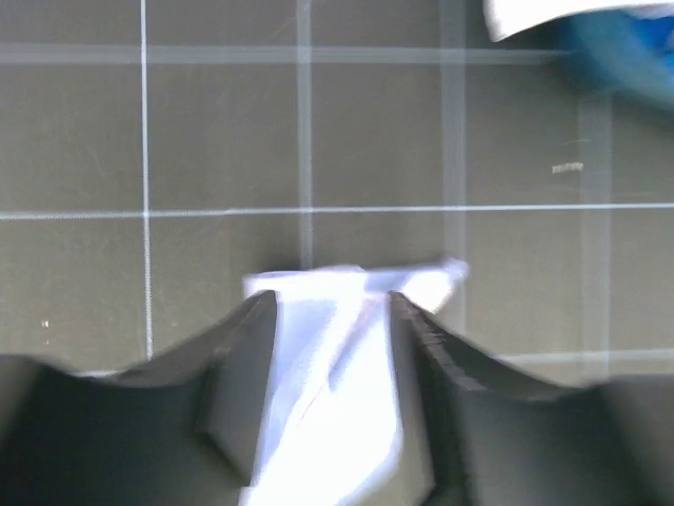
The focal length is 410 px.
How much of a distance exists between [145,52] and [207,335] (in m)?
0.26

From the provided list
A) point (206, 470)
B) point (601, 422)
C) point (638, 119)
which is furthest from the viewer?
point (638, 119)

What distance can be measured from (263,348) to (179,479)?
0.171ft

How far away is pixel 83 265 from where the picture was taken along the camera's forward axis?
27.4 centimetres

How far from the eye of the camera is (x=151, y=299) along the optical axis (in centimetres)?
27.7

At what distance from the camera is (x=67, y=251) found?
0.27 meters

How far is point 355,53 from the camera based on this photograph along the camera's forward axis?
0.28 metres

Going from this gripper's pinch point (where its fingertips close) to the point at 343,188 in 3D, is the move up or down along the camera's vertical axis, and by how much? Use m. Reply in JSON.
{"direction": "up", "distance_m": 0.062}

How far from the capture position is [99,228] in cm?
27.4

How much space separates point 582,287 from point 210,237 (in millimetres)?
264

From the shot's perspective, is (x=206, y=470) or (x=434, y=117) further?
(x=434, y=117)

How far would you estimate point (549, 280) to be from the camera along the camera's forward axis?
29.1 cm

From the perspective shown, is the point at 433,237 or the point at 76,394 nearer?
the point at 76,394

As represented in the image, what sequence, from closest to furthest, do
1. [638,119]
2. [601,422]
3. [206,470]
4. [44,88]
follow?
1. [601,422]
2. [206,470]
3. [44,88]
4. [638,119]

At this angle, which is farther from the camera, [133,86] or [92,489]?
[133,86]

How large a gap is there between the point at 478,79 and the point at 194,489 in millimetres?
296

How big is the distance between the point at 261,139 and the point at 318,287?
107 mm

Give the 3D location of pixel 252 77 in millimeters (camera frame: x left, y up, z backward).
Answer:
(59, 119, -279)

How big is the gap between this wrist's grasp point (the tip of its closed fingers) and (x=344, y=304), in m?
0.13

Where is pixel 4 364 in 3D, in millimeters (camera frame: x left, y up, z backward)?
(28, -9, -34)

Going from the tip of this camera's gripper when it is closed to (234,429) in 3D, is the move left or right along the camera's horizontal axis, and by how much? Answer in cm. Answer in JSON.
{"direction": "left", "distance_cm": 2.0}

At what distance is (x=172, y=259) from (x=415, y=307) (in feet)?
0.67

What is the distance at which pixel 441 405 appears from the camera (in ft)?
0.25

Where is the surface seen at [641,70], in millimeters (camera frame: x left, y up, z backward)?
(-172, 103, -231)

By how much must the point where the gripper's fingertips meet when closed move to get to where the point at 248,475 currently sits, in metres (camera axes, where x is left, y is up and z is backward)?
(0.020, -0.039, 0.045)

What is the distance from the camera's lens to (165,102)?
0.28 metres

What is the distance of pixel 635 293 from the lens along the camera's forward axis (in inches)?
11.59
